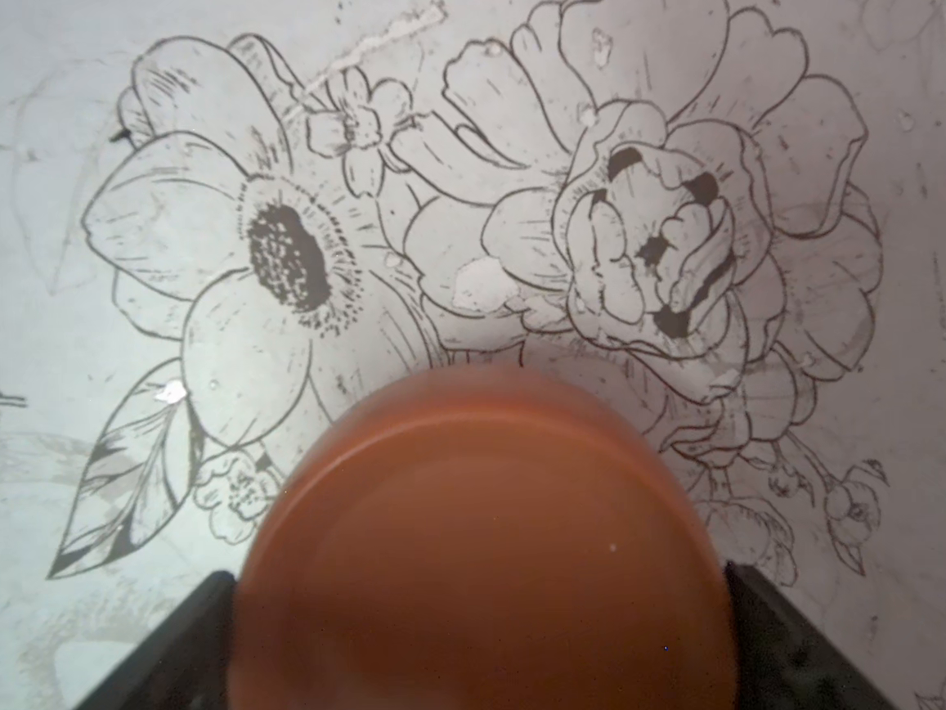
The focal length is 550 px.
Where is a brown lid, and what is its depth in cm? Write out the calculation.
Pixel: (485, 624)
Edges: (241, 578), (722, 578)
Size in the image = 722 - 241 = 481 px
Physical size ≈ 7.2 cm
Distance from the camera = focal length · physical size / size in the image = 550 · 7.2 / 481 = 8.2 cm
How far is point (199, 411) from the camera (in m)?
0.121
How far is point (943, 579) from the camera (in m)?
0.130
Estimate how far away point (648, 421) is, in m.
0.125
